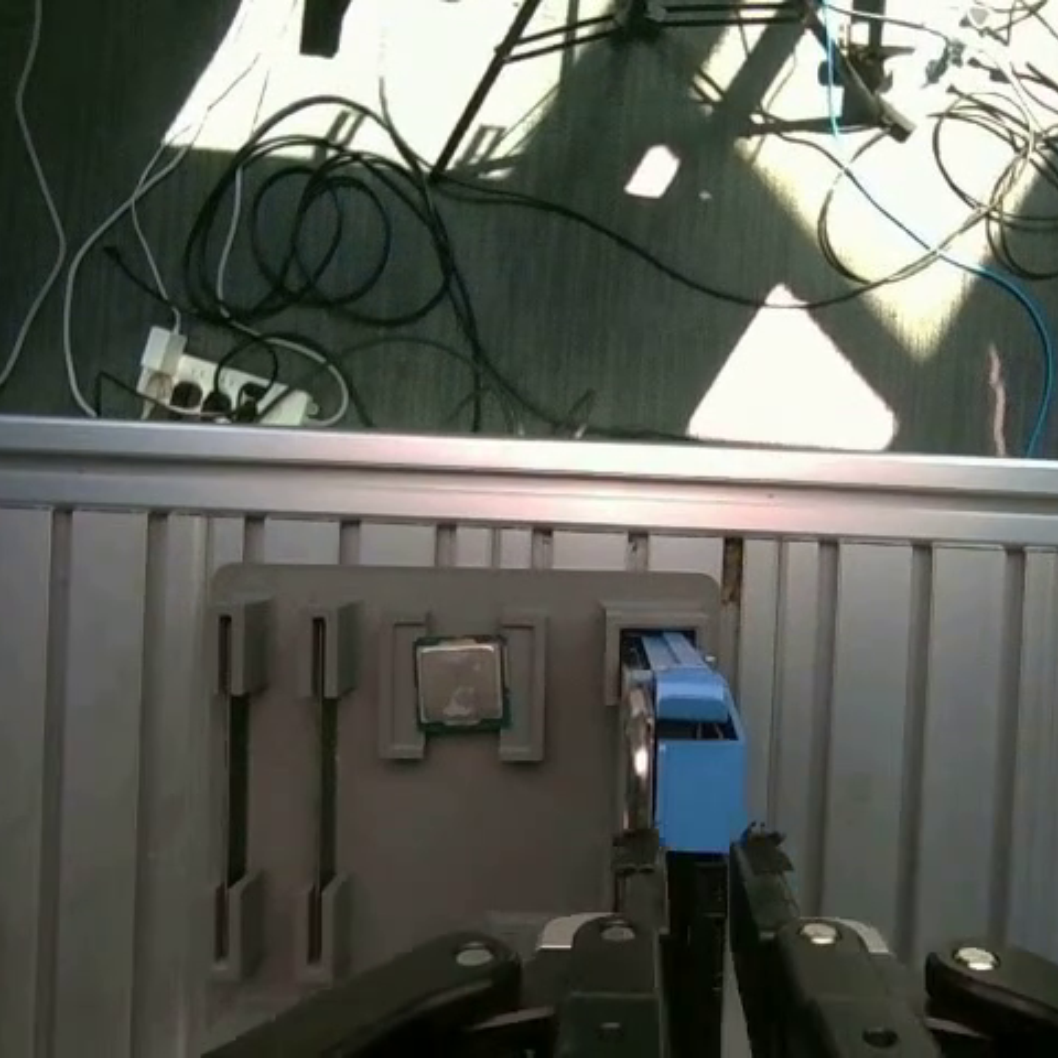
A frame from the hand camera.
Tell me the width of the square silver processor chip at pixel (459,671) in the real world. Answer: 3.5 centimetres
What's the as-the-crow-flies distance from the white power strip at pixel (166,364) to the square silver processor chip at pixel (459,671)? Answer: 104.1 centimetres
What's the range from the camera to the white power strip at pixel (166,364)? Answer: 117.2 centimetres
